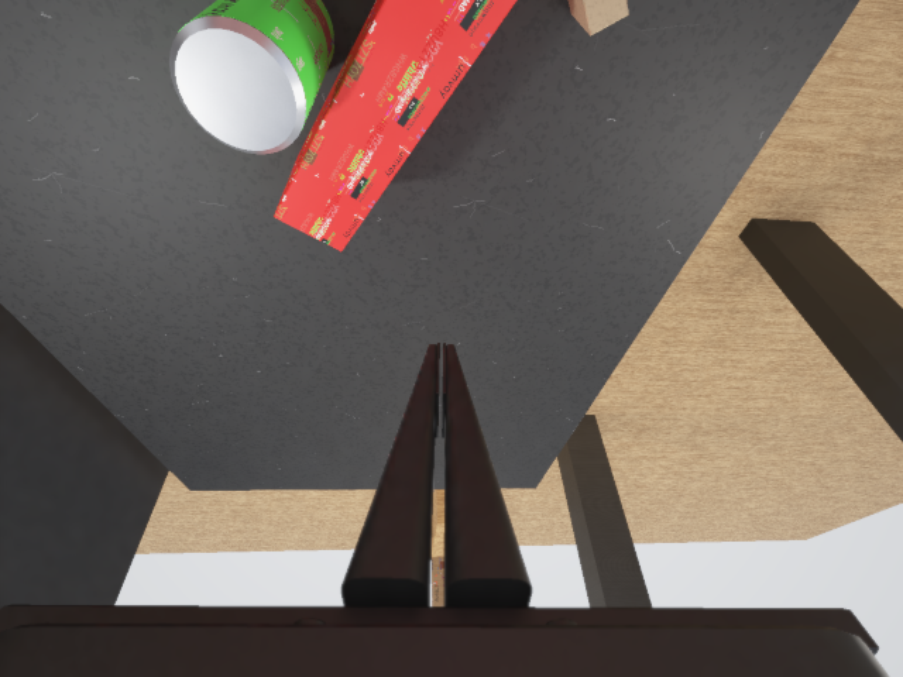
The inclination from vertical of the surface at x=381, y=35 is 90 degrees.
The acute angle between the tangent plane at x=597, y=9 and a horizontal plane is 0 degrees.
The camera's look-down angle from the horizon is 40 degrees.
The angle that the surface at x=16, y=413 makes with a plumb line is 0 degrees.
